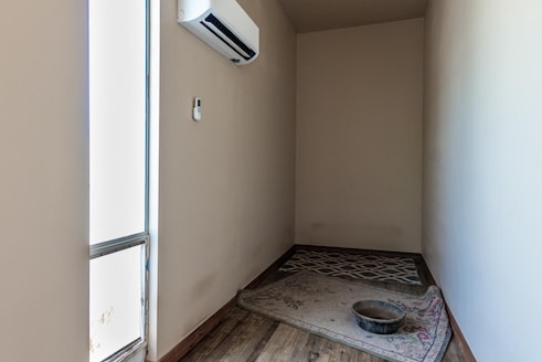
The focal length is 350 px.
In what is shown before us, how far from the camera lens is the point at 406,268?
3791mm

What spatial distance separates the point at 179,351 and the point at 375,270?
2.39m

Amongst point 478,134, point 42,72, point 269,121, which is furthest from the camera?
point 269,121

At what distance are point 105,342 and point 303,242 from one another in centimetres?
343

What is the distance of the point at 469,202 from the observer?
1.97m

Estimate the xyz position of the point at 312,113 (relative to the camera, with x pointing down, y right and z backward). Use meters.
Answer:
(-0.92, 0.57, -4.71)

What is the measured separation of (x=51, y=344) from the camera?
119 cm

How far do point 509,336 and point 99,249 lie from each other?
1688mm

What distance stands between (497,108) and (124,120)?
168 centimetres

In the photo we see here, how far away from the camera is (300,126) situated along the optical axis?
4756 mm

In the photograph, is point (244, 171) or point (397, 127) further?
point (397, 127)

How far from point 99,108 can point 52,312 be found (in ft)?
2.66

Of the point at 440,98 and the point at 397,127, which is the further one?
the point at 397,127

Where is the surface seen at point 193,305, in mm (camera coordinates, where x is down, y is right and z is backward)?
(744, -463, -2134)

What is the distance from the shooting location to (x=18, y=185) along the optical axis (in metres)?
1.06

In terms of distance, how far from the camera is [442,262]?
111 inches

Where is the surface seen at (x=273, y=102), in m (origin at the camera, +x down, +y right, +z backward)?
(-0.84, 0.03, -3.68)

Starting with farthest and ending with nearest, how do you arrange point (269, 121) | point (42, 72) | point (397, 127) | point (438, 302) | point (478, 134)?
point (397, 127) > point (269, 121) > point (438, 302) > point (478, 134) > point (42, 72)

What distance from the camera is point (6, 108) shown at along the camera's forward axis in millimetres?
1019

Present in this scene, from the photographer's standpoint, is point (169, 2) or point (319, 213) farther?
point (319, 213)

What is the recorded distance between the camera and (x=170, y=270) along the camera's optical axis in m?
1.89

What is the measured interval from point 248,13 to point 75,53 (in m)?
2.01

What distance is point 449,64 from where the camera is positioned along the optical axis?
2.54 metres
